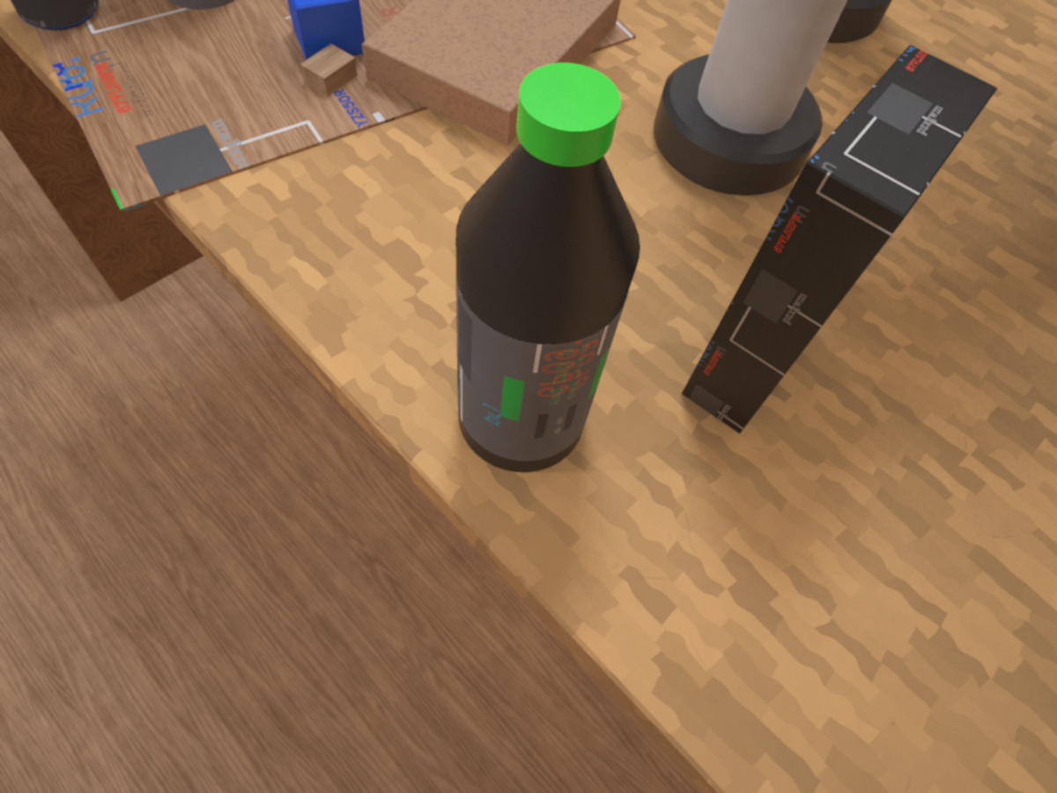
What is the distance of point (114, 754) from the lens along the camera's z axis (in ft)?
3.052

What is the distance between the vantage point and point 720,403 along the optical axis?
38.0 centimetres

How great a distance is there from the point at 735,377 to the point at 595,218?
0.158 m

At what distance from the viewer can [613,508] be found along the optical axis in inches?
14.26

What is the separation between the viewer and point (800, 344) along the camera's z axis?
1.031 ft

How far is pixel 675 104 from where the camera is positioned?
465mm

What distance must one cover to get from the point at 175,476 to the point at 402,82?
2.814 ft

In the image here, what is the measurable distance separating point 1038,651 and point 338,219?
441 millimetres

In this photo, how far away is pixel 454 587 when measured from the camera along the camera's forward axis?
1.070 metres

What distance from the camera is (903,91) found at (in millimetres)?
276

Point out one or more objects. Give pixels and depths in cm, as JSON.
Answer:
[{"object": "block", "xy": [328, 70], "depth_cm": 48.2}]

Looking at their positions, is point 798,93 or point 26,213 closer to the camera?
point 798,93

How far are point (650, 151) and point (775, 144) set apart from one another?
83 millimetres

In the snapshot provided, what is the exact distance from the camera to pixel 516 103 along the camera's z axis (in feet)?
1.508

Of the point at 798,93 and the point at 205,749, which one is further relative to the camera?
the point at 205,749

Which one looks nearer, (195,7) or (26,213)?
(195,7)

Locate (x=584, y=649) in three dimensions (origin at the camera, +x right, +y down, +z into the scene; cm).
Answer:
(2.6, 11.7, 32.9)

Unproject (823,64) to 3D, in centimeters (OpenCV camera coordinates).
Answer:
(22.9, -25.8, 55.5)
